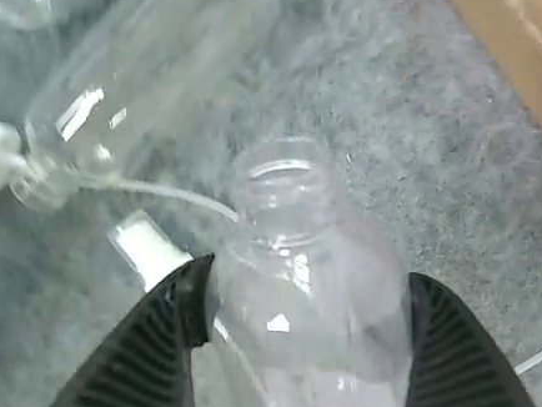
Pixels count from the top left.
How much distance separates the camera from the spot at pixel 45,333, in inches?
10.0 in.
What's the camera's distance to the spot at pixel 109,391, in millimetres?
95 mm.
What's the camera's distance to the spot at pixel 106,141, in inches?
About 9.4 in.
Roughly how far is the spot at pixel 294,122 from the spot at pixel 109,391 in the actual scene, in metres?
Somewhere around 0.158 m.
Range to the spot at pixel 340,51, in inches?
The depth is 9.1 in.
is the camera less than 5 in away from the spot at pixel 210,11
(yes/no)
no
